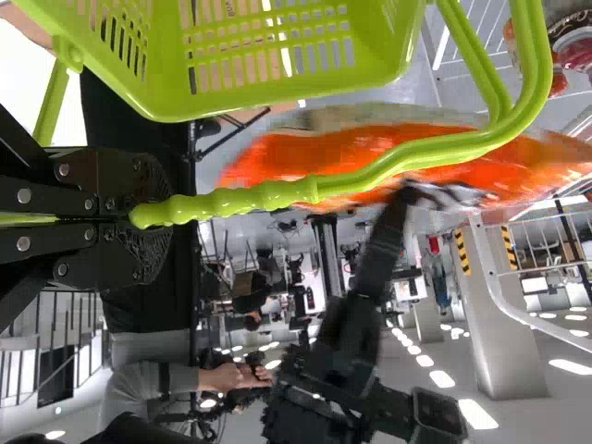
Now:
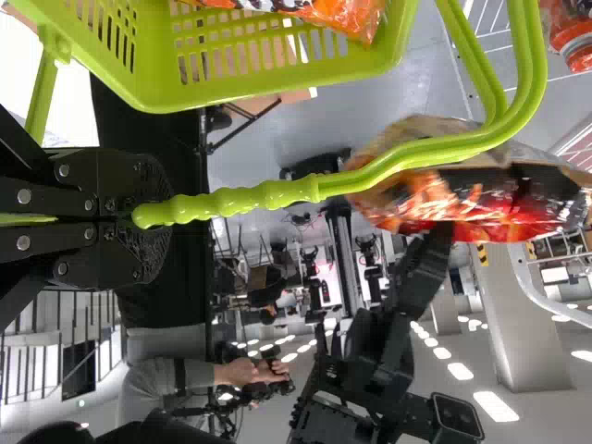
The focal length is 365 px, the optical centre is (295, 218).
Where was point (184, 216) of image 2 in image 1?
moved
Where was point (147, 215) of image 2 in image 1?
moved
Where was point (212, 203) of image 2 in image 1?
moved
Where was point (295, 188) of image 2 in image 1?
moved
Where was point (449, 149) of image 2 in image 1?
moved
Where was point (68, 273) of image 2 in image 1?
on the gripper
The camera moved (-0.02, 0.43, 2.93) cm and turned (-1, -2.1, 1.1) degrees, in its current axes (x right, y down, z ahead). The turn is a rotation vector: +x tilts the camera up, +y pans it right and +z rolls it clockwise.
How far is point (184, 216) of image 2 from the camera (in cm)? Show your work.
In image 1: it moved, so can't triangulate
Depth ≈ 16.2 cm
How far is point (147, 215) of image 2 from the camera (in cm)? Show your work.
In image 1: it moved, so can't triangulate
Depth ≈ 16.0 cm
